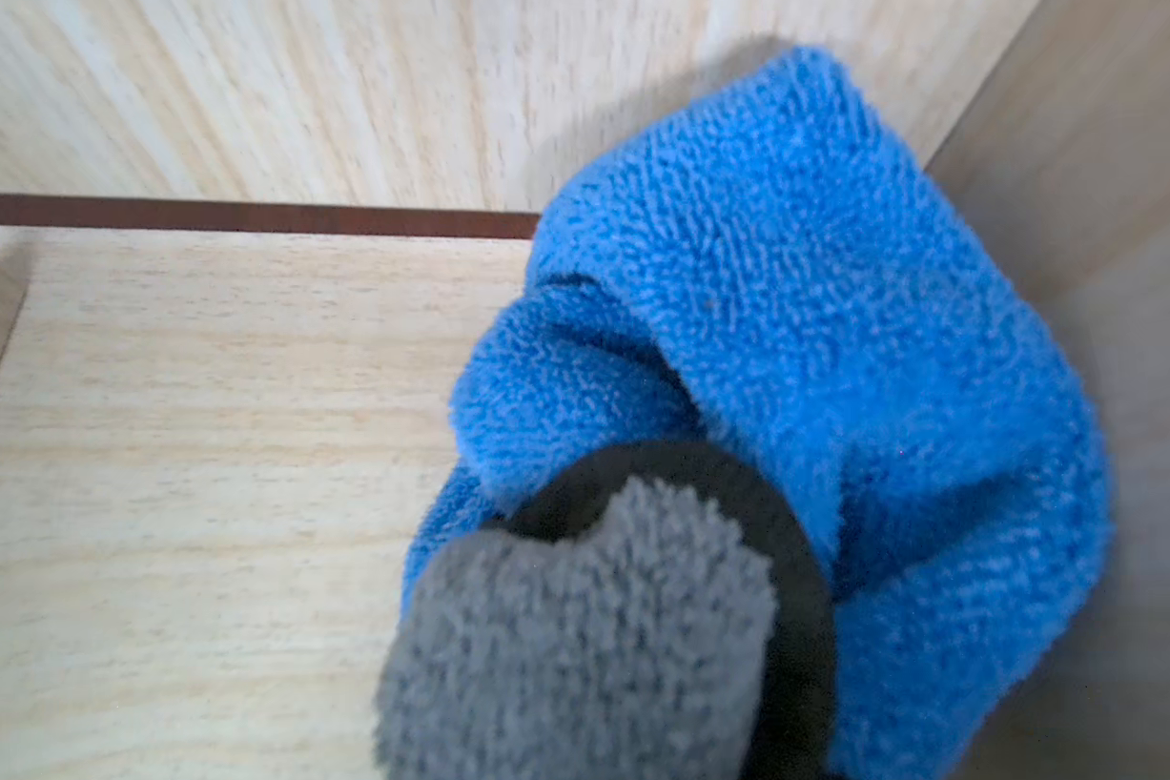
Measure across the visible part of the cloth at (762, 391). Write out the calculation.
Actual size ≈ 7.4 cm
Opposite edges: (523, 296), (1109, 530)
Apparent size = √((1109 - 523)² + (530 - 296)²) = 631 px
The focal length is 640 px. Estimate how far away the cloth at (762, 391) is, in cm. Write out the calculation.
Distance = focal length · actual size / apparent size = 640 · 7.4 / 631 = 7.5 cm
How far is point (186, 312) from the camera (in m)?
0.133
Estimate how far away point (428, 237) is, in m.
0.142
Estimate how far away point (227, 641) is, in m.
0.112
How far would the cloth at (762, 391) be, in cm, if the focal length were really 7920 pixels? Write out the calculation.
Distance = focal length · actual size / apparent size = 7920 · 7.4 / 631 = 92.9 cm
